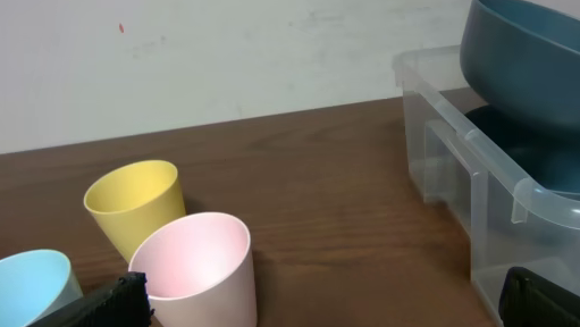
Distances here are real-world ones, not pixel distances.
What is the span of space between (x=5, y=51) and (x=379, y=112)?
0.569 m

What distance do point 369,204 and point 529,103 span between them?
0.198 meters

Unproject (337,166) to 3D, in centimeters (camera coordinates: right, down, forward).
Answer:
(6.1, 0.3, 46.2)

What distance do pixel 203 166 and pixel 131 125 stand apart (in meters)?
0.203

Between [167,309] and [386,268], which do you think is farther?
[386,268]

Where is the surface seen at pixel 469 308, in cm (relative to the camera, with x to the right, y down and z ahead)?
(13.6, 10.9, 26.9)

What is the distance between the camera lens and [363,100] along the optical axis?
620mm

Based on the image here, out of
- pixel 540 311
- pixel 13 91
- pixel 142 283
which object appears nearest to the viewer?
pixel 540 311

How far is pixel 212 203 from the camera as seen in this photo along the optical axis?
17.12 inches

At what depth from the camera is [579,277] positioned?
19.4 centimetres

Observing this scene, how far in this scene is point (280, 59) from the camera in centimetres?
58.2

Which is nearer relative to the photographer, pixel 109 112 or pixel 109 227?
pixel 109 227

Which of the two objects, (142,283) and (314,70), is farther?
(314,70)

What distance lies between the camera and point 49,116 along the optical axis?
624 mm

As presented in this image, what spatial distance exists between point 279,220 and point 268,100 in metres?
0.282

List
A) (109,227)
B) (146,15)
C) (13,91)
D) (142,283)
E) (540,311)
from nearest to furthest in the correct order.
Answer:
(540,311) < (142,283) < (109,227) < (146,15) < (13,91)

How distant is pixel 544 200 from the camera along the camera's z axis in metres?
0.169

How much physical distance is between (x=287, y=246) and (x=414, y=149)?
16.1 centimetres

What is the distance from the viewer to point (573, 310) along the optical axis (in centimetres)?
6.7

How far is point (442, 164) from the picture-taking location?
336 mm

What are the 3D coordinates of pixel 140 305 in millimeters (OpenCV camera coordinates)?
(-36, 35, 93)

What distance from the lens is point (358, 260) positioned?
0.327 m

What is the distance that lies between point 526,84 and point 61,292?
0.310 m
